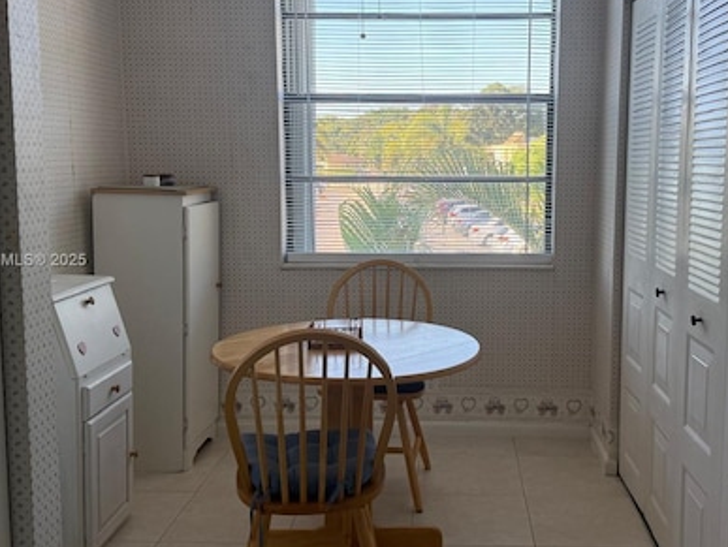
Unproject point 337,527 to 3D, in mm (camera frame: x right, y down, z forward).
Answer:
(-85, 871, 2688)

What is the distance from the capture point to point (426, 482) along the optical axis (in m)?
3.42

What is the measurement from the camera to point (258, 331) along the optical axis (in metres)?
3.06

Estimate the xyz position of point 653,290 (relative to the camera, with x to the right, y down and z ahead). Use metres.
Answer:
(1.09, 0.06, 2.80)

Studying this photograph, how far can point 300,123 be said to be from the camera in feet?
13.0

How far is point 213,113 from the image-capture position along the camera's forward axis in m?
3.92

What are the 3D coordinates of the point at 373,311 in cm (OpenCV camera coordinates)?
(5, 18, 368)

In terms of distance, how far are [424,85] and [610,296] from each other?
1.40 m

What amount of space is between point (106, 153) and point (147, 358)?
1010 millimetres

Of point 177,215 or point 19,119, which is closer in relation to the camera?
point 19,119

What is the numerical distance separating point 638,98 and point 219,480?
245 cm

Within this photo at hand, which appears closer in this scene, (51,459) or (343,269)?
(51,459)

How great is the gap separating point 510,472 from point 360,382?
5.03ft

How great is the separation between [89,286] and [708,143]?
2182 mm

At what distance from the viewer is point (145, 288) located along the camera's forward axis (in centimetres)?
353

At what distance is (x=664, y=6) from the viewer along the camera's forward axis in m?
2.69

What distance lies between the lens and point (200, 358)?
3725 millimetres

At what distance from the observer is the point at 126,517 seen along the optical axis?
3.15 metres

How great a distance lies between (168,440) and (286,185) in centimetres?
136

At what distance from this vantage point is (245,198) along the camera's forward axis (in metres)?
3.94

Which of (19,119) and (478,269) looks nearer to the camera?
(19,119)
